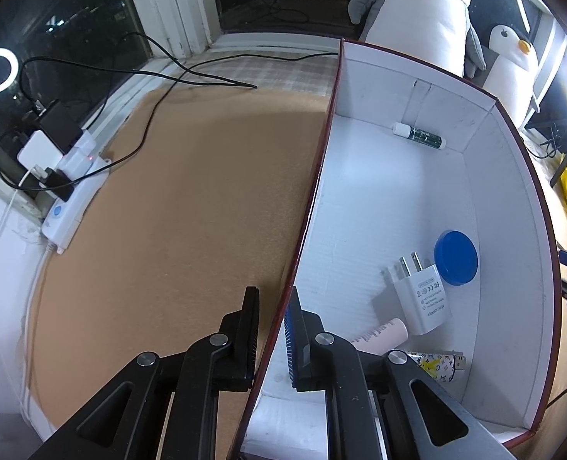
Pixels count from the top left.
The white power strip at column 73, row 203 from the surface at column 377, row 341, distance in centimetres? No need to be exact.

34

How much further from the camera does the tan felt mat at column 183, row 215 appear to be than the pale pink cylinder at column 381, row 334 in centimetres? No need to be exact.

6

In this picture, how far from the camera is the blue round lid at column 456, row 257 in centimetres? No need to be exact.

17

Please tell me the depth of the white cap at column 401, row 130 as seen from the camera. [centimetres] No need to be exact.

24

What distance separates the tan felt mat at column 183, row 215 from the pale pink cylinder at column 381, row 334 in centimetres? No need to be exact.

20

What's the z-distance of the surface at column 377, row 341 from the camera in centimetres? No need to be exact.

14

